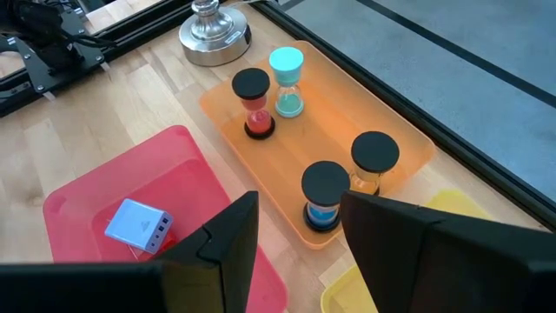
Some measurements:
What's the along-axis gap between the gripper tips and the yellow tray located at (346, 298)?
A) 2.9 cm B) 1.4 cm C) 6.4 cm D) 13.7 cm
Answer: D
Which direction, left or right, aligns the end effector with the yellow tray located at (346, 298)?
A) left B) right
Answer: B
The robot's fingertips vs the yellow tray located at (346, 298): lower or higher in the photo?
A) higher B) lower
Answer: A
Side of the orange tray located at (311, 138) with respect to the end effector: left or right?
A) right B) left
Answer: A
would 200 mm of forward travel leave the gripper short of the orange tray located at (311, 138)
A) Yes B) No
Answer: A
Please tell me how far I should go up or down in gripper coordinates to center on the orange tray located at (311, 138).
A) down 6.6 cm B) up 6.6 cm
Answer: A
